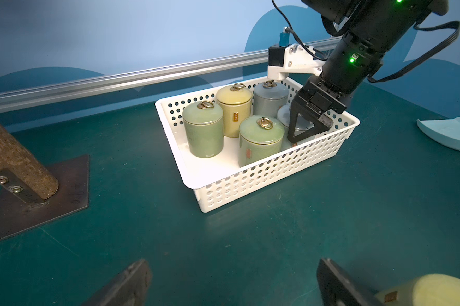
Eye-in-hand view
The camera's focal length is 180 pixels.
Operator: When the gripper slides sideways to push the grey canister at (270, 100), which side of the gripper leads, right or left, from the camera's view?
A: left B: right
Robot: B
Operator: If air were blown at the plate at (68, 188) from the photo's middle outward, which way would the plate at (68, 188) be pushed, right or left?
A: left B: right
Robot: A
